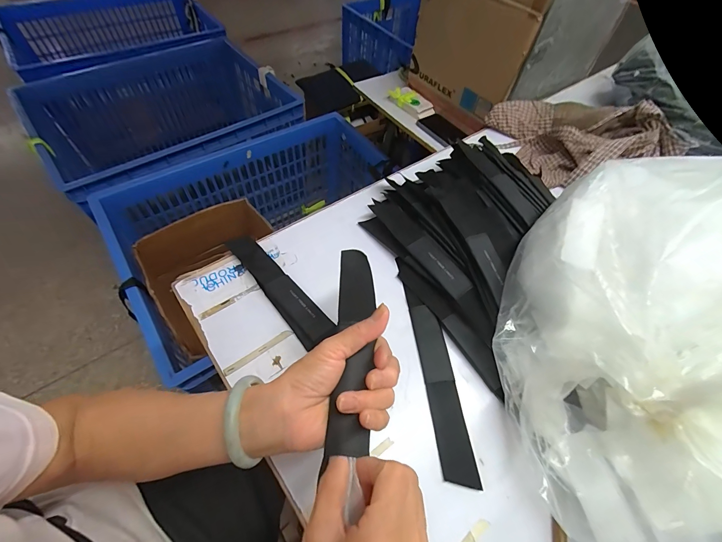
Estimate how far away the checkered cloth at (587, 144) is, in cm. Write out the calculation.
Edges: (487, 125), (670, 125)
Actual size: about 36.6 cm
Size in the image = 670 - 487 = 183 px
Focal length: about 320 px
Distance from the camera = focal length * actual size / size in the image = 320 * 36.6 / 183 = 64.0 cm
